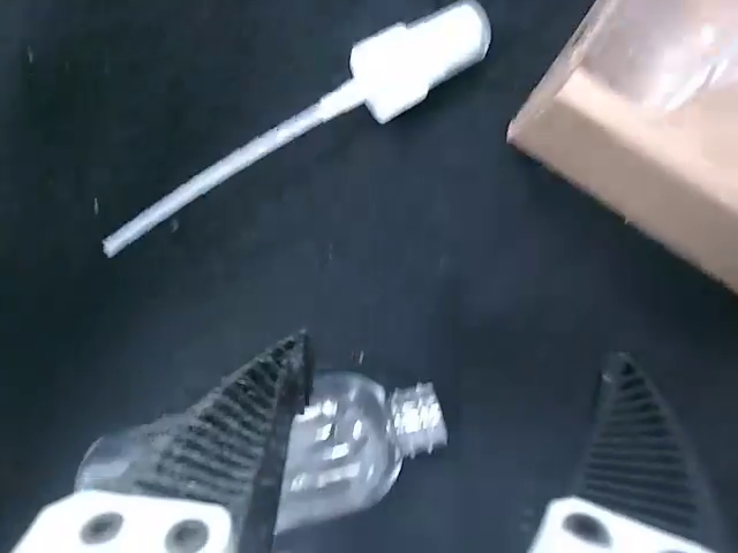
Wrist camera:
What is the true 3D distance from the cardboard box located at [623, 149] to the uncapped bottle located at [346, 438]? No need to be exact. Just about 0.12 m.
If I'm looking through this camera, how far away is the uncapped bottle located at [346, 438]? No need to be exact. Its depth is about 0.18 m.
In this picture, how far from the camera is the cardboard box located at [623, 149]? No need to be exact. 0.13 m or so.
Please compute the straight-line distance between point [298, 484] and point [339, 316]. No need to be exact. About 0.06 m, straight-line.
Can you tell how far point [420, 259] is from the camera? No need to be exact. It's about 0.18 m away.
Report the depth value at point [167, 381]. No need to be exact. I'd say 0.19 m.
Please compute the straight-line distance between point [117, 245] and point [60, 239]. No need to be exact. It comes to 0.02 m.
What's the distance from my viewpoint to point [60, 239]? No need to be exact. Roughly 0.18 m from the viewpoint.
